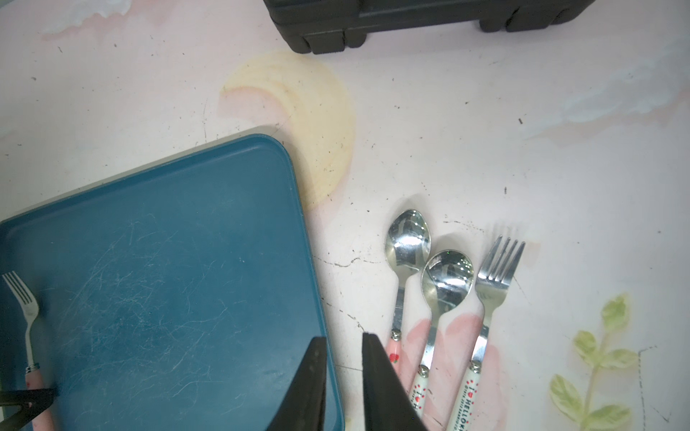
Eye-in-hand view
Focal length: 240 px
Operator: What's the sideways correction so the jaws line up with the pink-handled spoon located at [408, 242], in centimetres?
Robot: 5.0 centimeters to the right.
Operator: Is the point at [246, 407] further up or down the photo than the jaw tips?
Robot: Down.
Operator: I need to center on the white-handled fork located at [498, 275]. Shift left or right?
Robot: Right.
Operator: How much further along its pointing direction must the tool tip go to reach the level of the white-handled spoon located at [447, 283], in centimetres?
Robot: ~7.4 centimeters.
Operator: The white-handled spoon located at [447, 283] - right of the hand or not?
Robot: Yep.
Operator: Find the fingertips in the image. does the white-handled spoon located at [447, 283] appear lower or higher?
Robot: Higher.
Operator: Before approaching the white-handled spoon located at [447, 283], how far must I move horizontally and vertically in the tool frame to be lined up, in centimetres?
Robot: 7.6 centimeters to the right, then 3.5 centimeters down.
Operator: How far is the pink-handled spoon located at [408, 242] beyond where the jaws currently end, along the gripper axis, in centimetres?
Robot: ~9.5 centimeters.
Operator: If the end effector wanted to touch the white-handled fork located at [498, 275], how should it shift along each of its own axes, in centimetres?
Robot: 12.3 centimeters to the right, then 4.0 centimeters down, then 8.9 centimeters forward.
